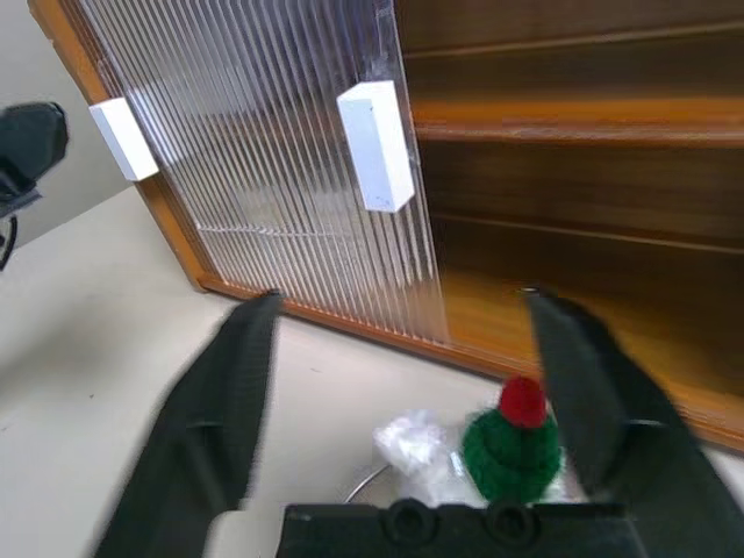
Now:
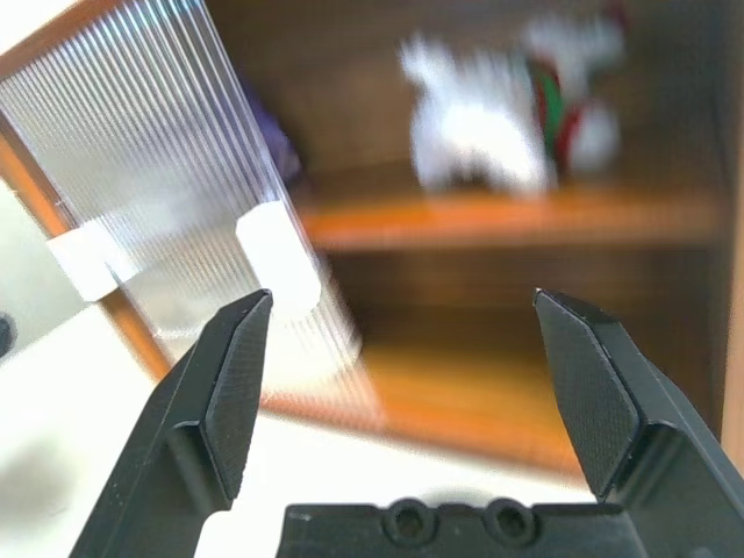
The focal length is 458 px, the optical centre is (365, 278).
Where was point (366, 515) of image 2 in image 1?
on the gripper
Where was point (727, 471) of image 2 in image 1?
on the gripper
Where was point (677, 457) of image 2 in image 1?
on the gripper
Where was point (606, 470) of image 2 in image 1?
on the gripper
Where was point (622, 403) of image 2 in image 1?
on the gripper
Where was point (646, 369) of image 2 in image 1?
on the gripper
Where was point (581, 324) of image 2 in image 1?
on the gripper
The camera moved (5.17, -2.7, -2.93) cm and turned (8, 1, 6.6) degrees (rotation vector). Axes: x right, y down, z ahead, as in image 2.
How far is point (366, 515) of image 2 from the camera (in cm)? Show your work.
Same point in image 1: it moves with the camera, so can't triangulate
Depth ≈ 6.4 cm
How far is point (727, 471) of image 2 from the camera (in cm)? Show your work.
Same point in image 1: it moves with the camera, so can't triangulate
Depth ≈ 6.2 cm
